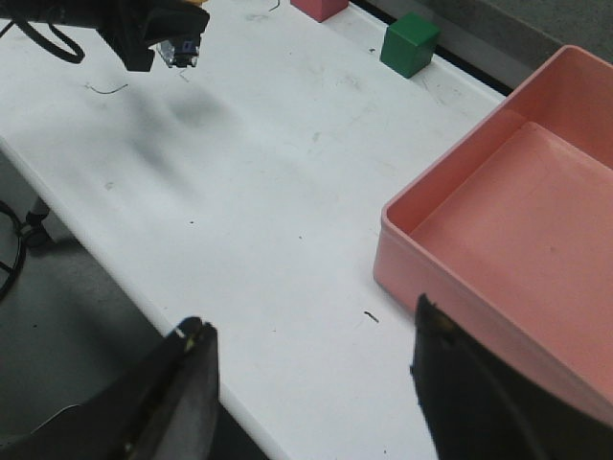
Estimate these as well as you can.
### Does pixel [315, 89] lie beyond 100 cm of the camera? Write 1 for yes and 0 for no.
0

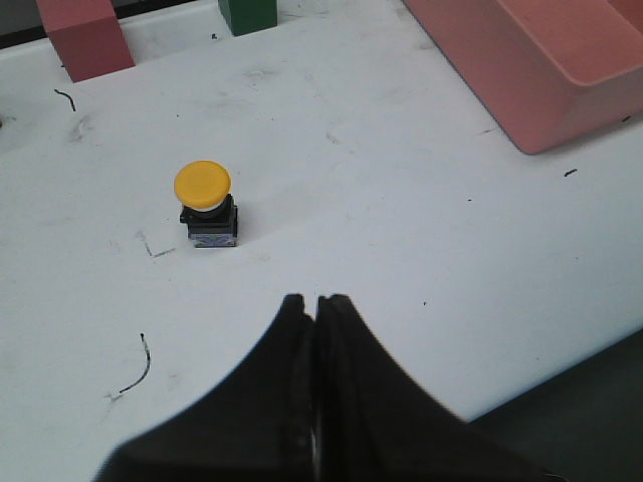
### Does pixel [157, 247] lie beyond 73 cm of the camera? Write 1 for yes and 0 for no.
0

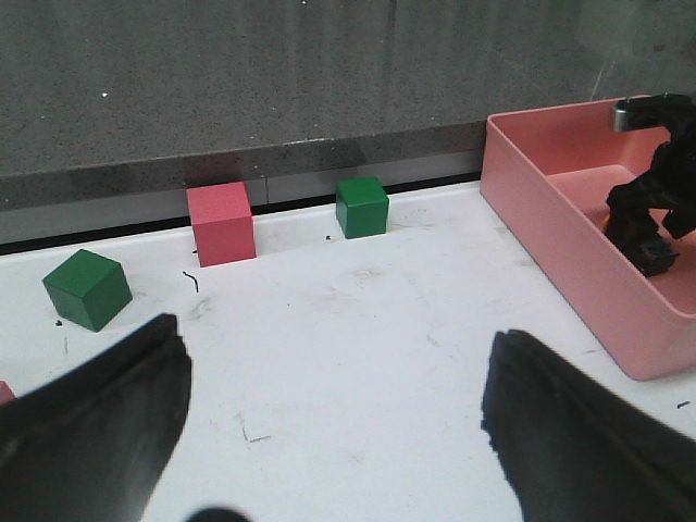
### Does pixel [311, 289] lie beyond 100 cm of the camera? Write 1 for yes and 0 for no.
0

